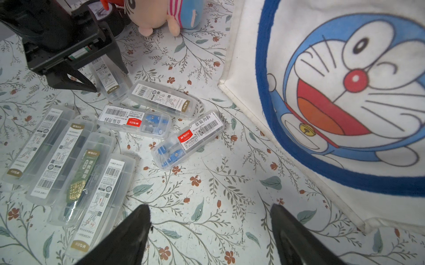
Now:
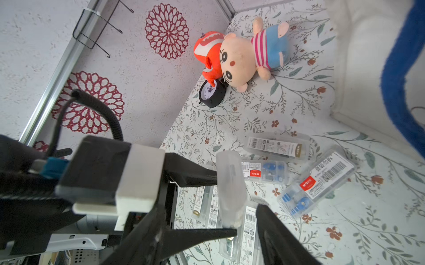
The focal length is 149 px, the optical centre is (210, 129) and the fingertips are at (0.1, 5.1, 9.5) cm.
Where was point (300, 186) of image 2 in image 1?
[177, 139]
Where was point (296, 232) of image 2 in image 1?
[163, 184]
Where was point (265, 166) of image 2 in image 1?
[149, 117]
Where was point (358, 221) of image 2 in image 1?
[215, 169]
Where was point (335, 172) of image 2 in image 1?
[209, 128]
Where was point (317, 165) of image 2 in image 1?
[198, 121]
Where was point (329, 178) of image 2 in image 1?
[203, 132]
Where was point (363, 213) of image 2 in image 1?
[219, 163]
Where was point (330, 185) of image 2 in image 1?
[203, 138]
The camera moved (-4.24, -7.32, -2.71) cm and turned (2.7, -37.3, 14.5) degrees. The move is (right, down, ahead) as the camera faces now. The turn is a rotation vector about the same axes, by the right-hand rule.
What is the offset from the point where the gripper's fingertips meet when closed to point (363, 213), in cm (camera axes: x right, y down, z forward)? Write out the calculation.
Same point in image 1: (219, 163)
Lens distortion: small
Corrected for the turn = (219, 163) rotated by (-2.7, 37.3, -14.5) degrees = (353, 164)
Parallax in y = 164 - 213 = -49 px
Pixels from centre = 164 - 129 = 35 px
Depth = (focal length · move down - pixels from centre · move ahead) / parallax = (149 · (-7.32) - 35 · (-2.71)) / (-49) = (-1090.68 - (-94.85)) / (-49) = -995.83 / (-49) = 20.3 cm
Right of the camera ≈ 20.9 cm
Down from the camera ≈ 10.8 cm
Offset = (right, down, depth) - fingertips = (20.9, 10.8, 20.3) - (0.1, 5.1, 9.5) = (20.8, 5.7, 10.8) cm
Between the fingers? no
